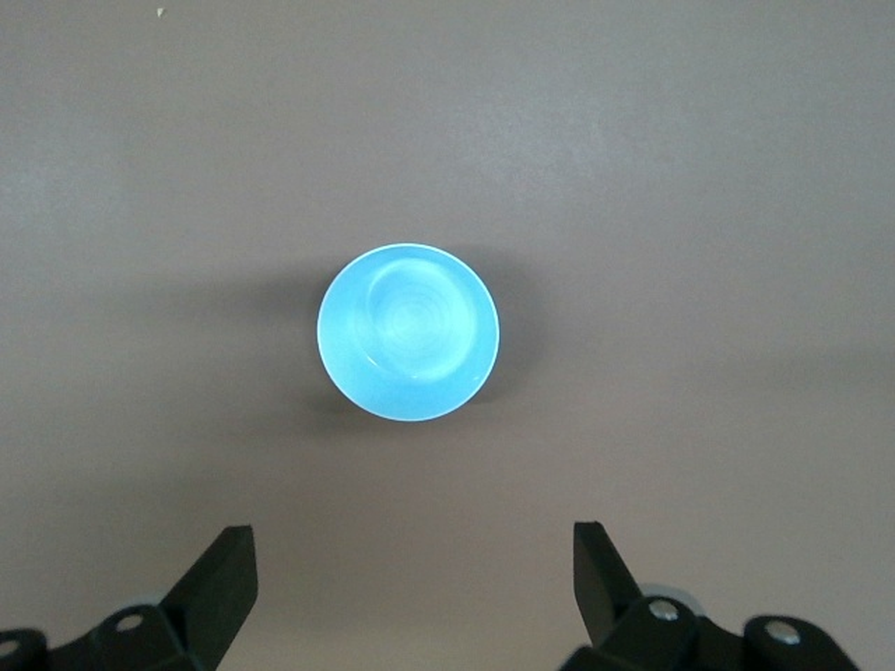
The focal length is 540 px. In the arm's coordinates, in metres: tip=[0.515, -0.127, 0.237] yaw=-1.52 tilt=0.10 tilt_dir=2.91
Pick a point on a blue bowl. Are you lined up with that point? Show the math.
Blue bowl: pixel (409, 332)
Where the gripper would land: (442, 347)
Error right in the image ≈ -0.025 m
Error up in the image ≈ 0.011 m
Image right, in the arm's axes = (cos(yaw), sin(yaw)) = (cos(-1.52), sin(-1.52)) = (0.051, -0.999)
Image up, in the arm's axes = (-sin(yaw), cos(yaw)) = (0.999, 0.051)
Move = error right × image right + error up × image up = -0.025 × (0.051, -0.999) + 0.011 × (0.999, 0.051) = (0.010, 0.026) m
New position = tip + move = (0.515, -0.127) + (0.010, 0.026) = (0.525, -0.101) m
Length of the move = √(0.010² + 0.026²) = 0.028 m
Lined up (within 0.02 m)? 0.028 ≥ 0.02, so no
